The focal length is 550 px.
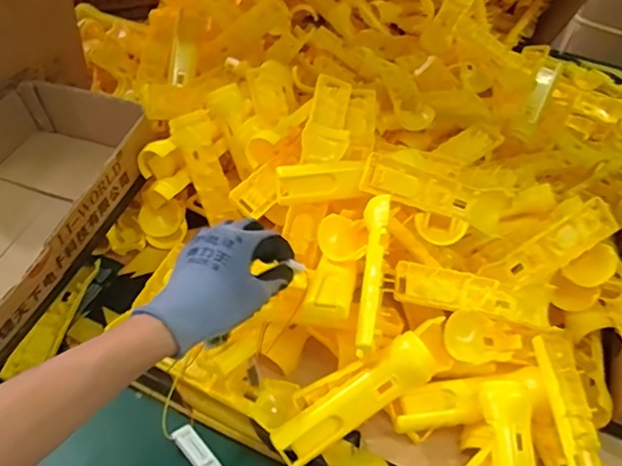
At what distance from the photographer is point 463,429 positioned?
53.7 centimetres

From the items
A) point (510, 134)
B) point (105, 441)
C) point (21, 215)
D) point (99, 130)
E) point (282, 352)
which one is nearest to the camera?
point (105, 441)

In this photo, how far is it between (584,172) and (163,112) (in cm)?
59.0

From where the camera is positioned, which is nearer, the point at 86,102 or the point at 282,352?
the point at 282,352

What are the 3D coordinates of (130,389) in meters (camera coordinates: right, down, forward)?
(-0.184, 0.159, 0.541)

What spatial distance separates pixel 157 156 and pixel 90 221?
11.5 centimetres

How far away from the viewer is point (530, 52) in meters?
1.010

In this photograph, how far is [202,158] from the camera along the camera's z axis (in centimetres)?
66.8

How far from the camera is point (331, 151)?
61.2cm

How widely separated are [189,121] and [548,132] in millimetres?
549

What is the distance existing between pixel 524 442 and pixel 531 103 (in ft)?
1.714

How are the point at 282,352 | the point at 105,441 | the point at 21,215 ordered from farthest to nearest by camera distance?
the point at 21,215, the point at 282,352, the point at 105,441

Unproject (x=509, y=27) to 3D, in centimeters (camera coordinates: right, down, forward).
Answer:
(37.6, -39.2, 108.1)

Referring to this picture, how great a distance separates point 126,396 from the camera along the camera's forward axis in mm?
536

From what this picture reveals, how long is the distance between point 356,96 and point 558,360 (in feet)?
1.220

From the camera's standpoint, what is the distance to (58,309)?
58.3 centimetres

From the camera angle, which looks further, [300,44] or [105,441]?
[300,44]

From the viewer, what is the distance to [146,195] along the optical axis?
2.144 ft

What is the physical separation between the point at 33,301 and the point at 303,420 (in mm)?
290

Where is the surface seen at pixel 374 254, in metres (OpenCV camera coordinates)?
(0.060, 0.021, 0.534)

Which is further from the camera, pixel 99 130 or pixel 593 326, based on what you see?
pixel 99 130

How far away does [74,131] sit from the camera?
0.726m

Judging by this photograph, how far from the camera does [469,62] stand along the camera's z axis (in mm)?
927
